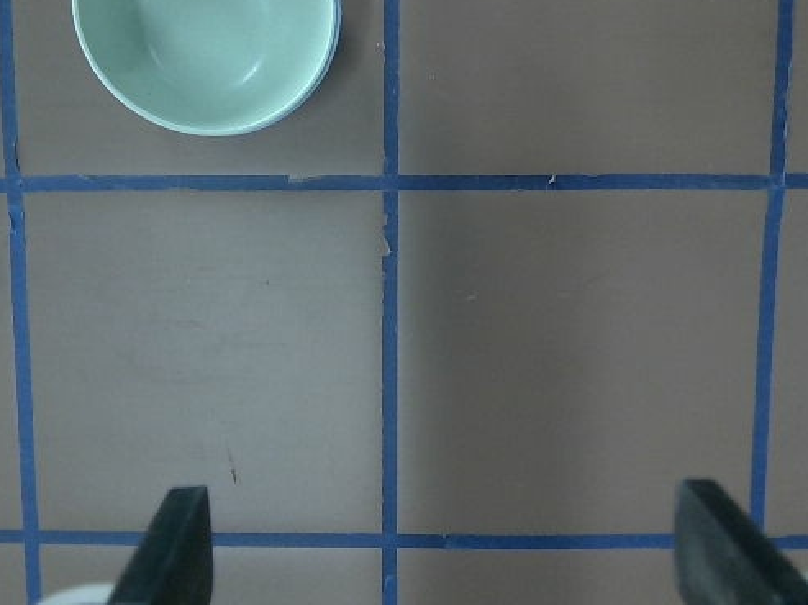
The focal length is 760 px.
Depth aside, aligning with the green bowl at pixel x=202, y=5 needs a move of 0.122m left and 0.157m up.
The approach depth from the fingertips to the green bowl at pixel x=202, y=5 is about 0.320m.
